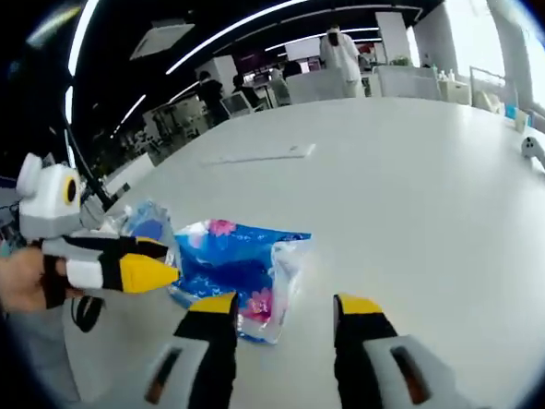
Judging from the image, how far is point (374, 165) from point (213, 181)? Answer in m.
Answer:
0.293
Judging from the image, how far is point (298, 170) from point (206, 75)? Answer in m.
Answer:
3.631
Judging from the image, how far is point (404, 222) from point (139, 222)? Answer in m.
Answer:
0.431
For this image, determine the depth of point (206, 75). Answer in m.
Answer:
2.806
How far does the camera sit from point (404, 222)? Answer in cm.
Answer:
15.7
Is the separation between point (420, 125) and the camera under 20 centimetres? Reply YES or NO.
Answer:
NO
